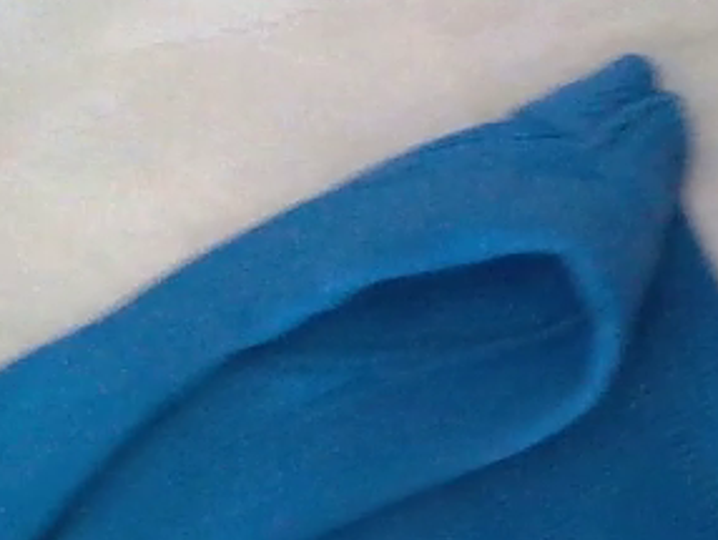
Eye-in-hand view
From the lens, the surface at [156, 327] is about 190 mm away.
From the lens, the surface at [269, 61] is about 202 mm away.
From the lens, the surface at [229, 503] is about 186 mm away.
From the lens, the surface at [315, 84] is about 198 mm away.
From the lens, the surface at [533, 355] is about 172 mm away.
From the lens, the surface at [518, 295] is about 175 mm away.
